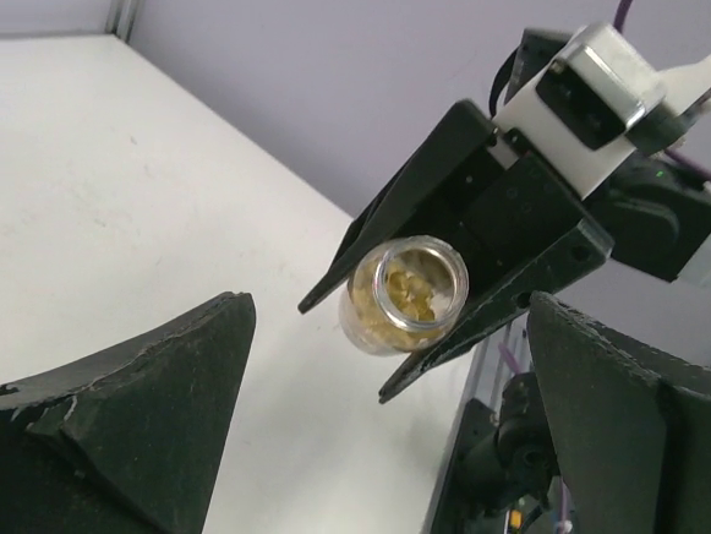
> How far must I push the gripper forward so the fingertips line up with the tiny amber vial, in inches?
1 inch
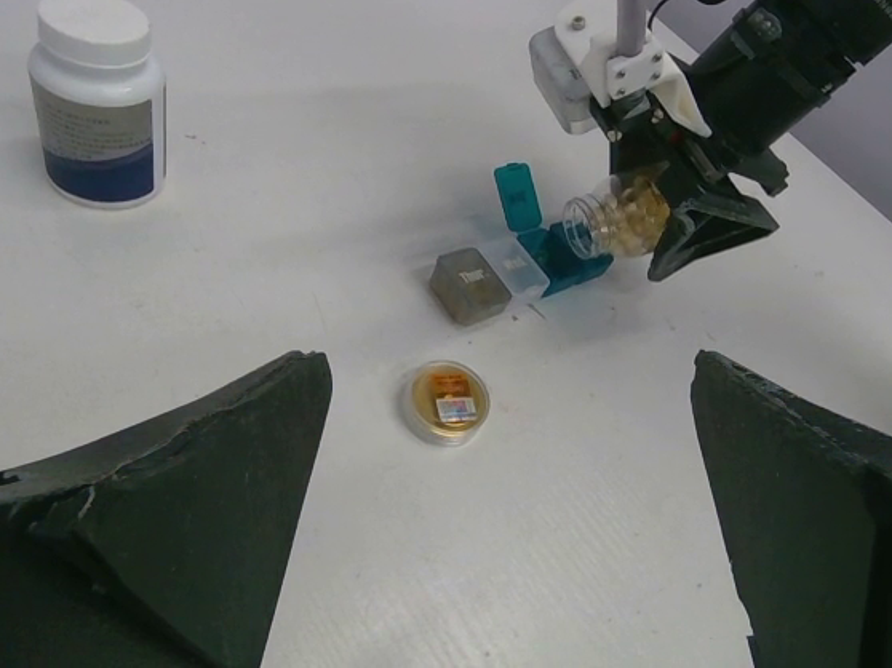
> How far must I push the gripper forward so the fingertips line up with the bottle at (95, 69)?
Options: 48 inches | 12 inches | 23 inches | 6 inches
6 inches
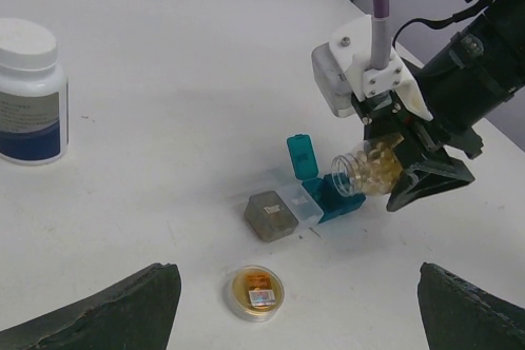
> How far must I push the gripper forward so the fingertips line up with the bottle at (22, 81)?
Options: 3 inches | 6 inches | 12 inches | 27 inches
6 inches
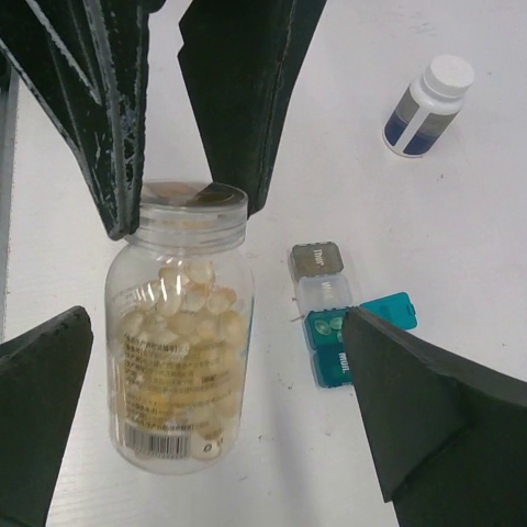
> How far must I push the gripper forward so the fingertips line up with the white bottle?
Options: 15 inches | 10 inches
10 inches
